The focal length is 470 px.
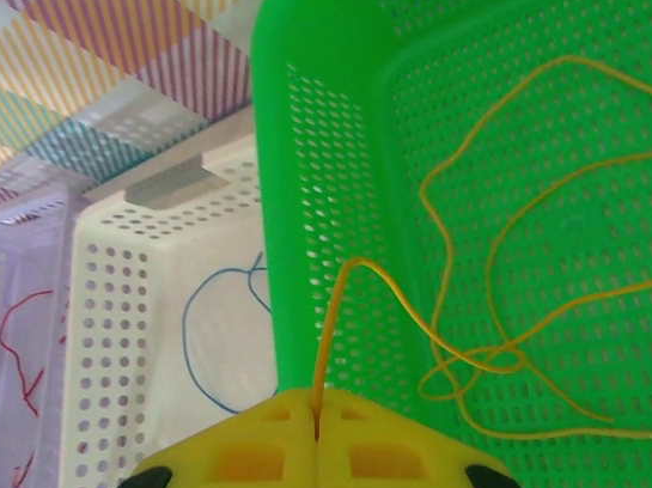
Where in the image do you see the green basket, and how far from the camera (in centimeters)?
[315, 129], 27.5 centimeters

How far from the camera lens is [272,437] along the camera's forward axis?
72 mm

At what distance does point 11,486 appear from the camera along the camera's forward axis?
1.597 ft

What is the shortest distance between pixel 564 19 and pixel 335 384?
0.240 metres

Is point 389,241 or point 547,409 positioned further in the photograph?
point 389,241

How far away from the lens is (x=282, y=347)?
0.725 feet

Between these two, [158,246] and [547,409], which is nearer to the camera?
[547,409]

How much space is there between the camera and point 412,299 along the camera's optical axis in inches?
11.19

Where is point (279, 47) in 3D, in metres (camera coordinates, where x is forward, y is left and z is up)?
(0.269, 0.027, 0.114)

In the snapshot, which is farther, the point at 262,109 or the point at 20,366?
the point at 20,366

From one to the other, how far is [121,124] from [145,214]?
132 mm

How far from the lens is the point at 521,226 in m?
0.264

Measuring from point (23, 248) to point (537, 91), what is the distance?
0.577 m

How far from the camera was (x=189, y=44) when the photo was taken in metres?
0.355

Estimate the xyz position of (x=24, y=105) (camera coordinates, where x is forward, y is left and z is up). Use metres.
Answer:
(0.395, 0.262, 0.120)

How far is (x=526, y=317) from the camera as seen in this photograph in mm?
254

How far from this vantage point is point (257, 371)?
34.4 cm

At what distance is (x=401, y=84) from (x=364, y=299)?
6.05 inches

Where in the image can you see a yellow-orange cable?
(488, 360)
